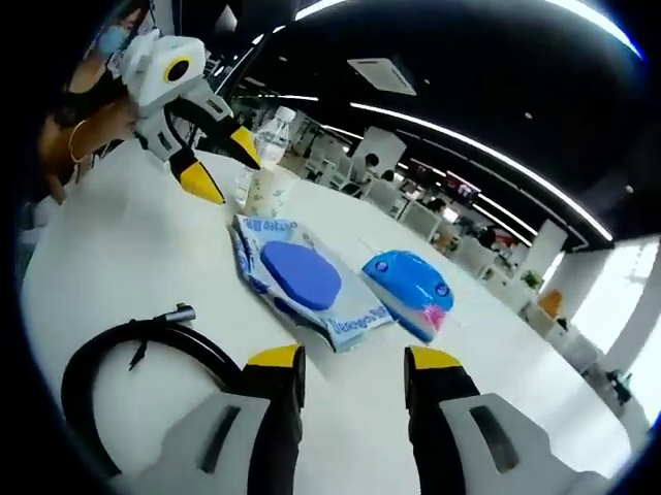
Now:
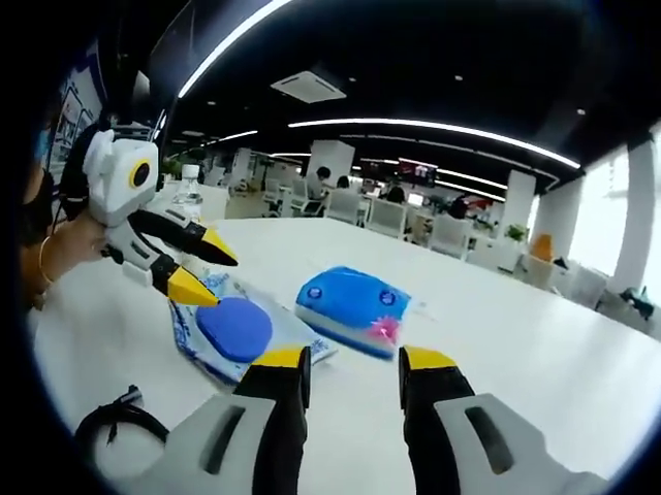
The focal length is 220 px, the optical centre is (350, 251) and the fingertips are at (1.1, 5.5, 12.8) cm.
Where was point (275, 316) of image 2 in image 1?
[344, 274]
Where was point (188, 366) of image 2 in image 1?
[251, 298]
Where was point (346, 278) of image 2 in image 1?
[411, 262]
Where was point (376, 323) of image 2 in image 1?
[427, 308]
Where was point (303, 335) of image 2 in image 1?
[367, 298]
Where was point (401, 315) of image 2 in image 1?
[450, 308]
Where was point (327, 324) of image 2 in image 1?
[387, 297]
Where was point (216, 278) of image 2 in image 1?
[283, 223]
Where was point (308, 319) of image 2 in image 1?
[371, 286]
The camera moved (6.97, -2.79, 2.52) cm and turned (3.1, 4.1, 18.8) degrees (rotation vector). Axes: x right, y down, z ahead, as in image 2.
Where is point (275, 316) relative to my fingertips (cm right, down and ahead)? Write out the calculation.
Same point in image 1: (344, 274)
Lens distortion: too large to triangulate
Depth ~ 22.9 cm
Right of the camera ~ -8.4 cm
Down from the camera ~ 7.2 cm
From the fingertips = (right, down, depth) - fingertips = (-8.4, 7.2, 22.9) - (1.1, 5.5, 12.8) = (-9.5, 1.7, 10.1) cm
Is that point where the fingertips would close? no
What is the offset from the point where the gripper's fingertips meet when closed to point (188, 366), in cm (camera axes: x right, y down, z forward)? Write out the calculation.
Same point in image 1: (251, 298)
Lens distortion: too large to triangulate
Depth ~ 14.1 cm
Right of the camera ~ -15.0 cm
Down from the camera ~ 10.7 cm
From the fingertips = (right, down, depth) - fingertips = (-15.0, 10.7, 14.1) - (1.1, 5.5, 12.8) = (-16.1, 5.2, 1.3) cm
Is that point where the fingertips would close? no
